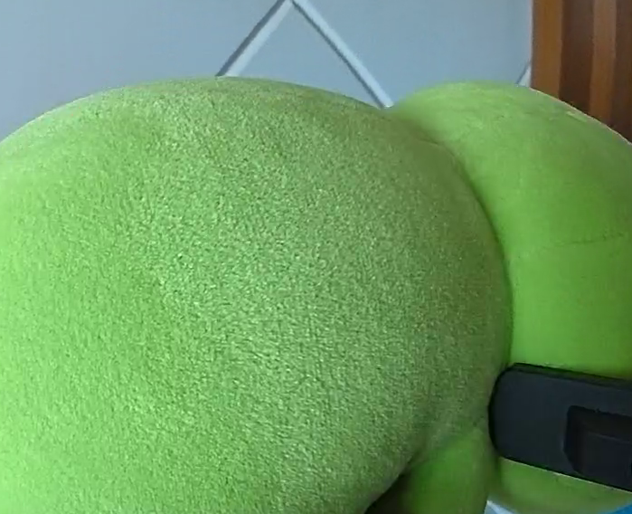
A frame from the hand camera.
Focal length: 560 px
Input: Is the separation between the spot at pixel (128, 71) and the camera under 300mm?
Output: No
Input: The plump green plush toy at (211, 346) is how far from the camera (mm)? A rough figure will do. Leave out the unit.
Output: 71
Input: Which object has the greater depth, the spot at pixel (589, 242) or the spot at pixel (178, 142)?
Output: spot at pixel (589, 242)
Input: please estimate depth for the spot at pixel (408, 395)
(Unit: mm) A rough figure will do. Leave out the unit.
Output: 84
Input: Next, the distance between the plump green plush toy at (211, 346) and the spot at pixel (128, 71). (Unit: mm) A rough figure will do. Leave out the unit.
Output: 553
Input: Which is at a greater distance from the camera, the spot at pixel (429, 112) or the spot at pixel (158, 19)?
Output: spot at pixel (158, 19)
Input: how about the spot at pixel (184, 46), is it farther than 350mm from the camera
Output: Yes
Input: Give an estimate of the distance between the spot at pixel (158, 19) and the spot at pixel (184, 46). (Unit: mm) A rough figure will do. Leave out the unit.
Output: 44
